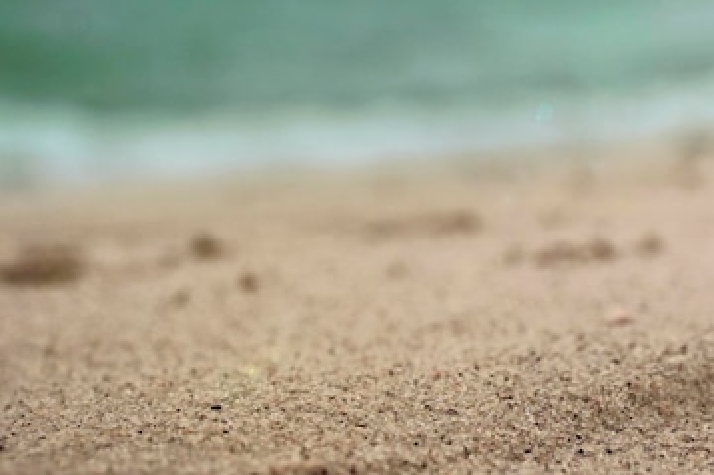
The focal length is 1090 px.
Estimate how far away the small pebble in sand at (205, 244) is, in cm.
343.6
